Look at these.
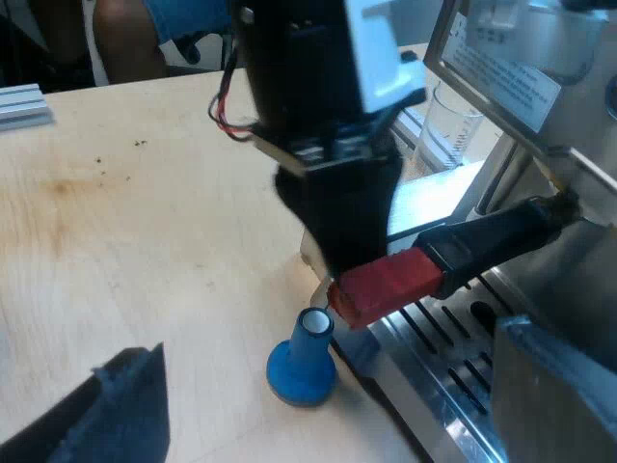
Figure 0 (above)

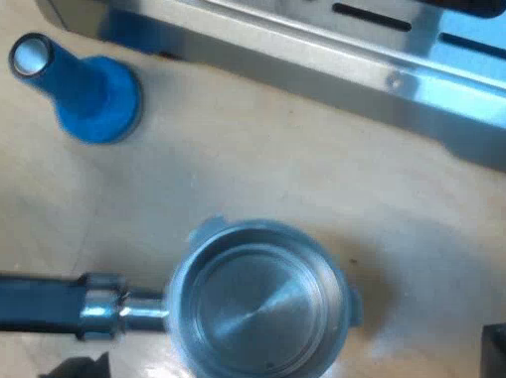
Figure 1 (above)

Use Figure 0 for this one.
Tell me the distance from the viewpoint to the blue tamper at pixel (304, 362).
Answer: The blue tamper at pixel (304, 362) sits about 40.0 cm away.
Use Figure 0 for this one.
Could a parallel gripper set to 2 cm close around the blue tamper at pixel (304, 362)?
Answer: no
